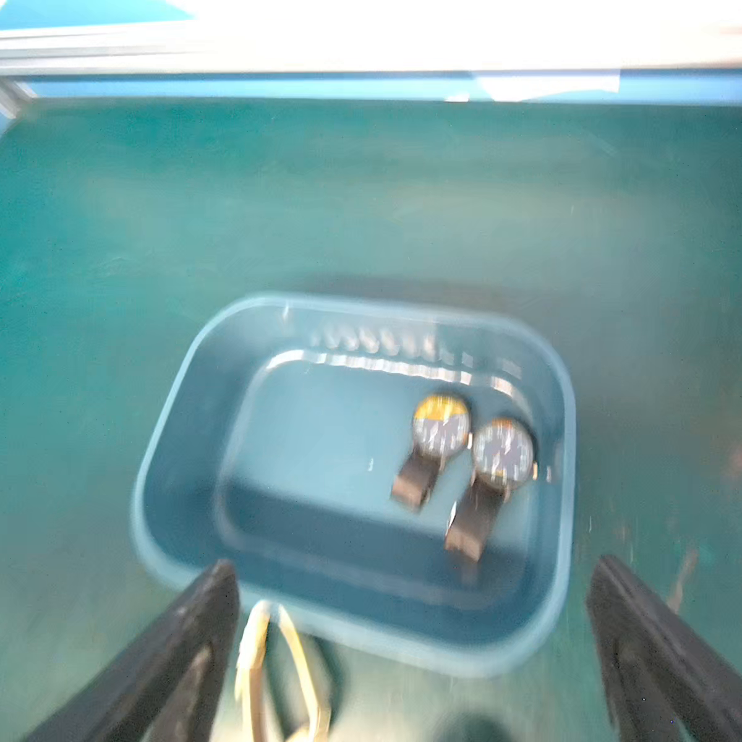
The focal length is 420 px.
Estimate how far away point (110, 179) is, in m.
0.478
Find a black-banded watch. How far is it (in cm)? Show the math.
Pixel: (442, 413)
Edge pixels: (417, 509), (451, 395)
Apparent span = √((451 - 417)² + (509 - 395)²) = 119 px
Physical span ≈ 7.5 cm
Distance = focal length · physical span / apparent span = 420 · 7.5 / 119 = 26.5 cm
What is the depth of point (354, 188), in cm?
40.6
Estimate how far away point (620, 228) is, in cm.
33.7
